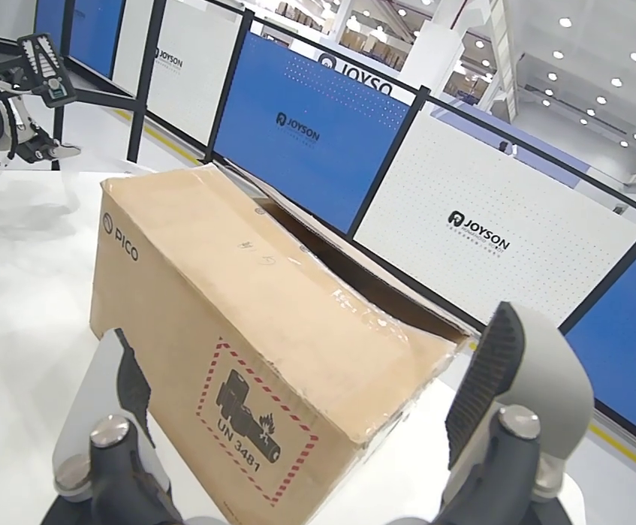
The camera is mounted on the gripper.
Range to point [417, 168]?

About 241.5 centimeters

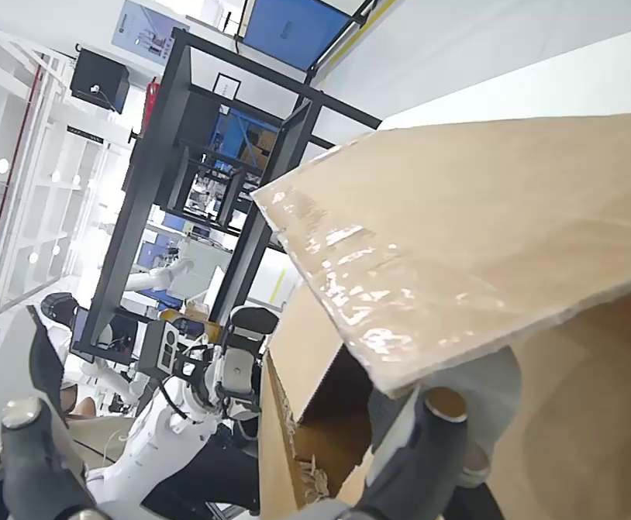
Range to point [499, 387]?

About 8.8 centimeters

